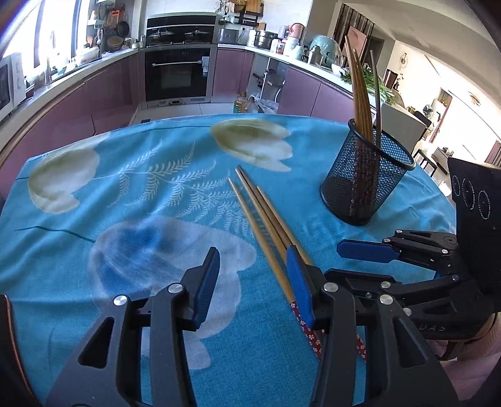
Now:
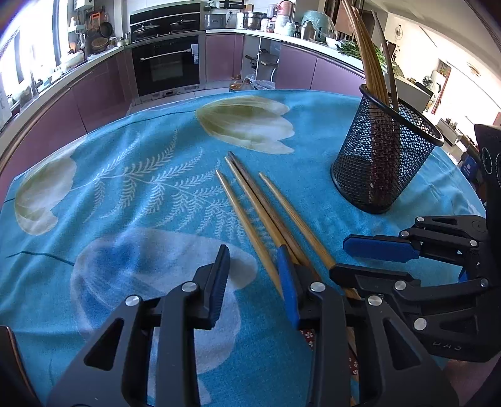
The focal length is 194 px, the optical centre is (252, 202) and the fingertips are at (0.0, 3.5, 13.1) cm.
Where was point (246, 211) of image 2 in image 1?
[251, 212]
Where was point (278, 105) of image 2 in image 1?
[280, 129]
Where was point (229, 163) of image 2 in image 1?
[238, 174]
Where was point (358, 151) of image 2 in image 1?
[344, 173]
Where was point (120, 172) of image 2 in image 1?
[144, 170]
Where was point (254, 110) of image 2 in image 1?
[260, 131]
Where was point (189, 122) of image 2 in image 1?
[205, 136]
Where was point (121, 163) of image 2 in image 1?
[145, 162]
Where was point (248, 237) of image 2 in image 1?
[251, 232]
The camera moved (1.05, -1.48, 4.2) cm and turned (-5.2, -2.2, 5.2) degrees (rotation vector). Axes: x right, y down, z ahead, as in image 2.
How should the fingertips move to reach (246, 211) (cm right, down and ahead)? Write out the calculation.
Same point in image 1: (251, 212)
Lens distortion: small
Without the rotation = (251, 212) rotated by (5.2, 2.2, -5.2) degrees = (259, 194)
Disparity in y = 194 − 211 = -17 px
Pixels from centre = 194 − 202 = -8 px
Depth = (focal length × move down − pixels from centre × move ahead) ÷ disparity = (194 × (-1.48) − (-8) × 4.2) ÷ (-17) = (-287.12 − (-33.6)) ÷ (-17) = -253.52 ÷ (-17) = 14.9 cm
Right of the camera = (x − centre x) × depth ÷ focal length = (246 − 252) × 14.9 ÷ 194 = -0.5 cm
Down from the camera = (y − centre y) × depth ÷ focal length = (211 − 202) × 14.9 ÷ 194 = 0.7 cm
From the fingertips = (right, down, depth) − fingertips = (-0.5, 0.7, 14.9) − (0.0, 3.5, 13.1) = (-0.5, -2.8, 1.8) cm
Between the fingers? no
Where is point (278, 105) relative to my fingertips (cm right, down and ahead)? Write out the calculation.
Same point in image 1: (280, 129)
Lens distortion: too large to triangulate
Estimated depth ≈ 27.2 cm
Right of the camera ≈ 4.0 cm
Down from the camera ≈ -15.1 cm
From the fingertips = (right, down, depth) − fingertips = (4.0, -15.1, 27.2) − (0.0, 3.5, 13.1) = (4.0, -18.6, 14.1) cm
Between the fingers? no
